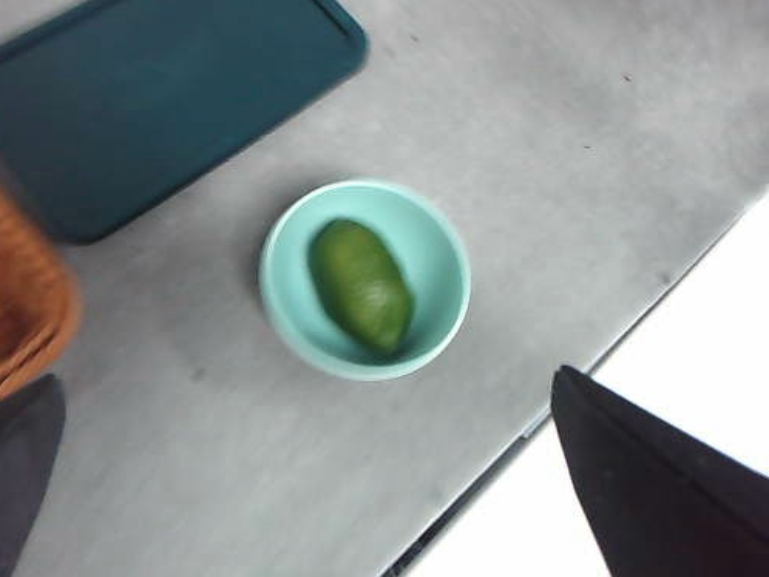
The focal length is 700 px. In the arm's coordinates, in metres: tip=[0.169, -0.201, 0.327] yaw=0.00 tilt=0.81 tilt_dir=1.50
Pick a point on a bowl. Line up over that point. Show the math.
Bowl: pixel (437, 255)
Where the gripper would land: (278, 509)
Offset right in the picture ≈ 0.095 m
Offset up in the picture ≈ 0.141 m
Picture right, in the arm's axes = (cos(yaw), sin(yaw)) = (cos(0.00), sin(0.00)) = (1.000, 0.000)
Picture up, in the arm's axes = (-sin(yaw), cos(yaw)) = (0.000, 1.000)
Move = offset right × picture right + offset up × picture up = 0.095 × (1.000, 0.000) + 0.141 × (0.000, 1.000) = (0.095, 0.141) m
Goal = tip + move = (0.169, -0.201) + (0.095, 0.141) = (0.264, -0.060) m
Length of the move = √(0.095² + 0.141²) = 0.170 m
Lined up already (within 0.02 m)? 0.170 ≥ 0.02, so no
